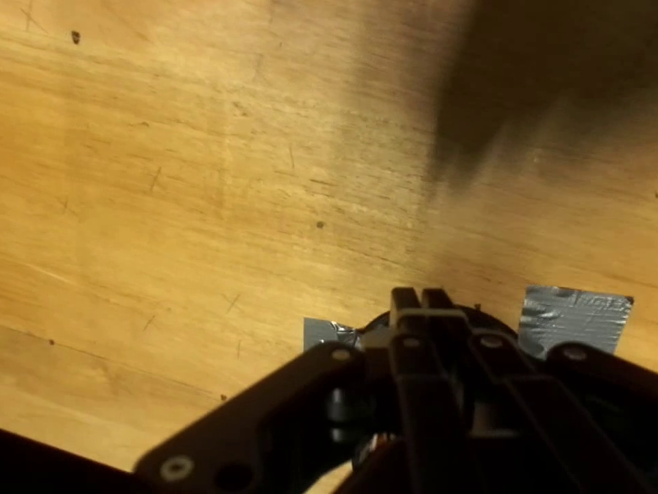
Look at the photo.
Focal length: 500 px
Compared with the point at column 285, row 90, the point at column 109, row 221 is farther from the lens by 6.8 cm.
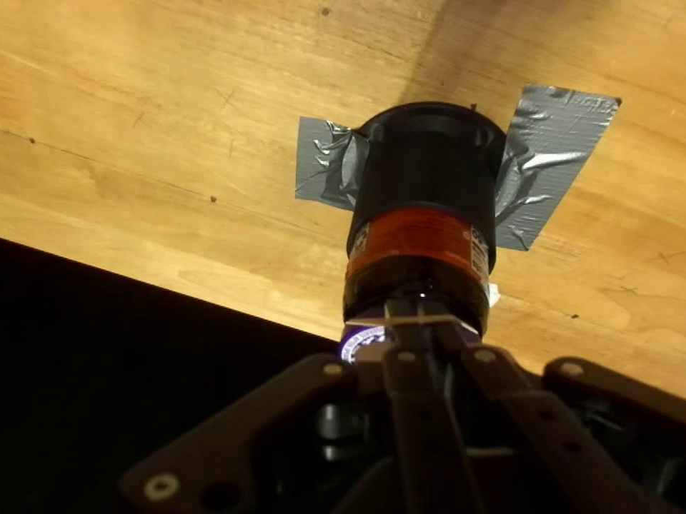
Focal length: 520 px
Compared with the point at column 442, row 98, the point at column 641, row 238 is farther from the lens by 6.1 cm.
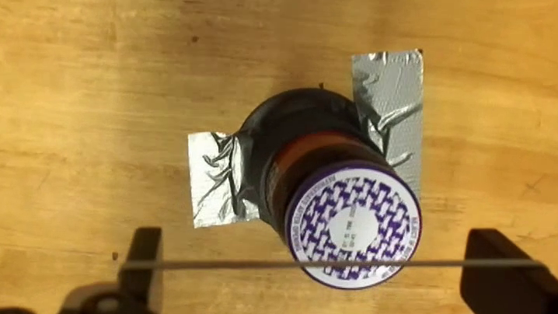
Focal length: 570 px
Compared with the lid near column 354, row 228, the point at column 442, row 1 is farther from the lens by 12.0 cm.
